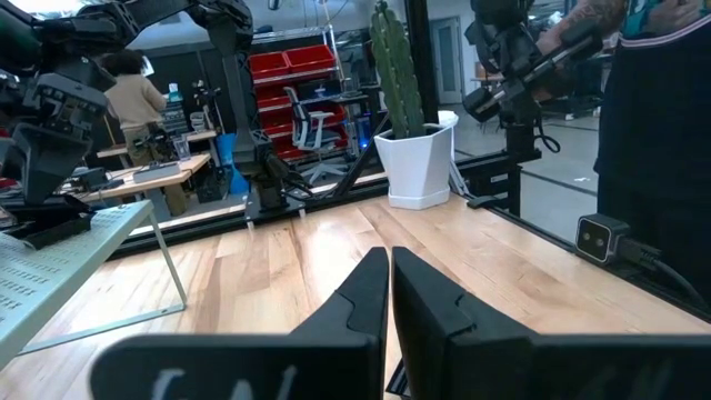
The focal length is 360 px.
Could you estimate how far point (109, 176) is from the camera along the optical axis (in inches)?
80.04

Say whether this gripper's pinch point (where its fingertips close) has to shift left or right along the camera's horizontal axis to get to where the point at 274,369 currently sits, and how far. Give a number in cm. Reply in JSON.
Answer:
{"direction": "left", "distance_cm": 1.8}

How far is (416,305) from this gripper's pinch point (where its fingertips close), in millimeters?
31

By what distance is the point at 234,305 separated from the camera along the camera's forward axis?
1.535 feet

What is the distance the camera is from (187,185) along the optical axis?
6.866 ft

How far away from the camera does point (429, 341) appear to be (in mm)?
70

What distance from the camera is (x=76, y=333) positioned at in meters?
0.460

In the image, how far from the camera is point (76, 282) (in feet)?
0.848

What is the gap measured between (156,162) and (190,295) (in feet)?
6.731

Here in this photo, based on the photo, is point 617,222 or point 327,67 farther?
point 327,67

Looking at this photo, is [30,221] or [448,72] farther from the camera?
[448,72]

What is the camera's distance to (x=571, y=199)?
2.626 metres

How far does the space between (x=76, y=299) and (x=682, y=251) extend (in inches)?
32.82

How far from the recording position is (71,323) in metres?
0.483

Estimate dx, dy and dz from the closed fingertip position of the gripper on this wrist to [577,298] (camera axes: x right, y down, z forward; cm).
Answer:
(21.8, 8.0, 26.3)

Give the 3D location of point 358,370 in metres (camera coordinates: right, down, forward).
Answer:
(0.000, 0.016, 0.035)

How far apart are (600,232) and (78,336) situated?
64.7cm

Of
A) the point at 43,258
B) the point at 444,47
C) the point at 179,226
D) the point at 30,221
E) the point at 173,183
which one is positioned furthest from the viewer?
the point at 444,47

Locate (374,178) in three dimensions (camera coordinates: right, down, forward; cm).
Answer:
(3.8, -5.9, 83.3)

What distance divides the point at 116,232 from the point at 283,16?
465.8cm

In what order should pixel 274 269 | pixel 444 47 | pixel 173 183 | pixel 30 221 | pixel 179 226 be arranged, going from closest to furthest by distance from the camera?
pixel 30 221 < pixel 274 269 < pixel 179 226 < pixel 173 183 < pixel 444 47

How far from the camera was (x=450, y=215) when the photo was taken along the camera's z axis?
2.082 feet

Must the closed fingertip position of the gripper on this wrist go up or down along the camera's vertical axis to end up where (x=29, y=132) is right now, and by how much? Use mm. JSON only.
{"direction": "up", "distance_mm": 90}

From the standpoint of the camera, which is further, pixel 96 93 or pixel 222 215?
pixel 222 215

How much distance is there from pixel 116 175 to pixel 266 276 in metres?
1.997

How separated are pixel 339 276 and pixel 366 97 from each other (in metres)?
3.265

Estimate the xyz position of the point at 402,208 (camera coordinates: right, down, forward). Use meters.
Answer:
(0.086, 0.009, 0.700)
